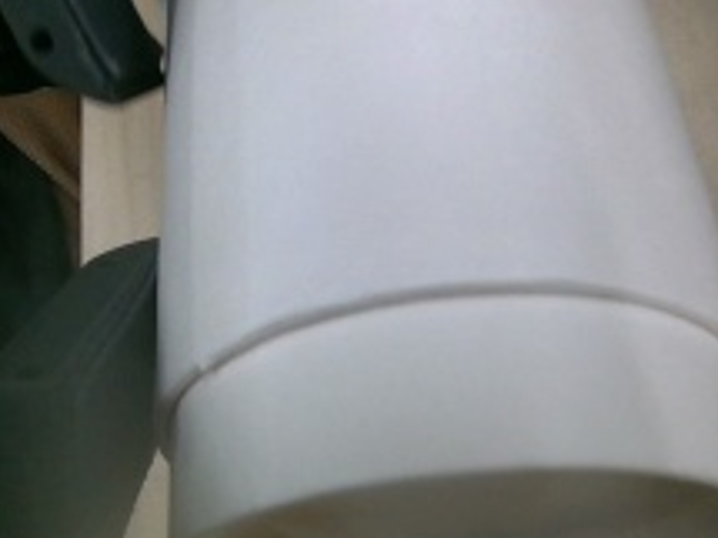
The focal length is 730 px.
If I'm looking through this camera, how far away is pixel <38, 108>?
12.4 in or so.

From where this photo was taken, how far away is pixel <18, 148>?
It's about 11.9 in away.

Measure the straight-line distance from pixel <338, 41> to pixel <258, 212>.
Looks like 0.7 in.

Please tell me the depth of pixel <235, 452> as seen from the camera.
The camera is 2.2 in from pixel <235, 452>.

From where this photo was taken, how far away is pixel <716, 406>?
2.2 in or so.

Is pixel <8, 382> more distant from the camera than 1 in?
Yes.

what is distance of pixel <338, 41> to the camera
Close to 2.5 in.

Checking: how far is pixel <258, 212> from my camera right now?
The depth is 2.4 in.

